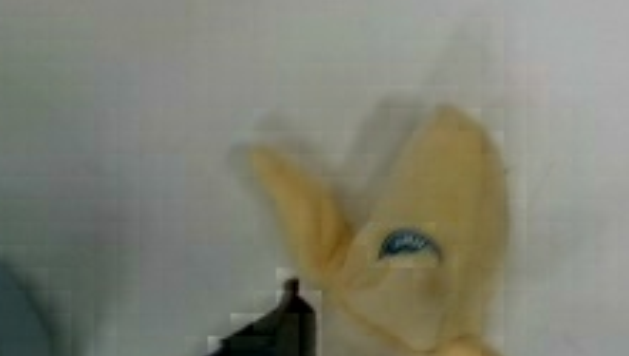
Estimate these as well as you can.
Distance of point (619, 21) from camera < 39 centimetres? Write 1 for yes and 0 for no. 1
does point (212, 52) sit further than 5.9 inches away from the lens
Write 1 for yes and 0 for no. 1
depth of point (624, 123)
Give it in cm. 27.9 centimetres
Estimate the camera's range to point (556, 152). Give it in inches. 11.0 inches
